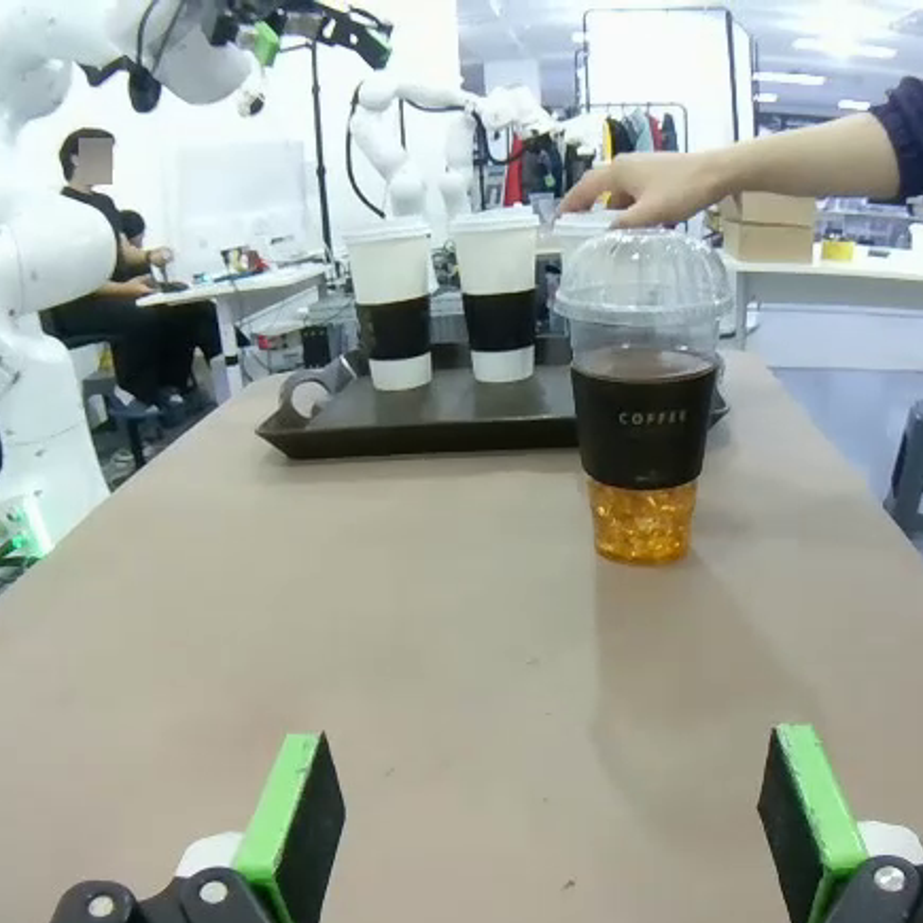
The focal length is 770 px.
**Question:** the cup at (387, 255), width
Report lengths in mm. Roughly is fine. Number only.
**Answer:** 71

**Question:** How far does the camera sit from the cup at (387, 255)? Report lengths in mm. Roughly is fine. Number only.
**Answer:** 688

